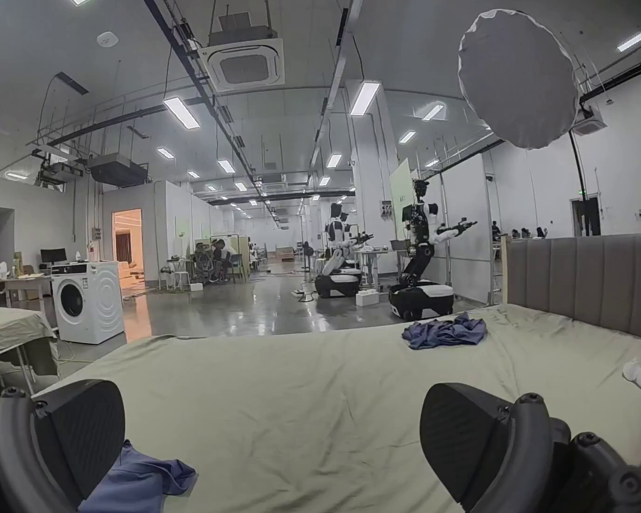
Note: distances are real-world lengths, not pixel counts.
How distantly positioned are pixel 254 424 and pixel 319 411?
0.147 metres

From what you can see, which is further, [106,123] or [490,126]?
[106,123]

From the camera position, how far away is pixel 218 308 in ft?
12.875

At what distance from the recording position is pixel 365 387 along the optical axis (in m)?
0.639

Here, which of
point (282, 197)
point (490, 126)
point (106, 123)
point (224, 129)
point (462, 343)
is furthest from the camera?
point (282, 197)

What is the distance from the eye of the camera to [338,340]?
3.402 ft

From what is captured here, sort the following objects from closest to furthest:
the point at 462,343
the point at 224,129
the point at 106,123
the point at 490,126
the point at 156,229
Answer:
1. the point at 462,343
2. the point at 490,126
3. the point at 106,123
4. the point at 224,129
5. the point at 156,229

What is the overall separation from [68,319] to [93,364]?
6.633 feet

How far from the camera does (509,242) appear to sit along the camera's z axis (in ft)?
4.164

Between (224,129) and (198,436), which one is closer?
(198,436)

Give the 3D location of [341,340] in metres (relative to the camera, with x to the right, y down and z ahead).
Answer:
(0.091, 0.336, 1.036)

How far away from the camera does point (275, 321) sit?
10.342 ft

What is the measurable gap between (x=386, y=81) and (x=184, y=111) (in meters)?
5.133

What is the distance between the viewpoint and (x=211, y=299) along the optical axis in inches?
182.66

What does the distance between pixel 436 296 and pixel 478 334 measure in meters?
1.901

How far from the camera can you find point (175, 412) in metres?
0.485

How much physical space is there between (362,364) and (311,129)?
318.83 inches

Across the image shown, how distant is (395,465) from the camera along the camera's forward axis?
0.349 meters

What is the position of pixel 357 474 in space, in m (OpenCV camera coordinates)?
(0.075, 0.348, 0.334)

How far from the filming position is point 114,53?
316.2cm

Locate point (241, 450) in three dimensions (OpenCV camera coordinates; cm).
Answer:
(-12.9, 36.0, 38.9)

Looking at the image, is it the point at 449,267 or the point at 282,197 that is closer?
the point at 449,267

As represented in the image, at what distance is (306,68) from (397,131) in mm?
3630
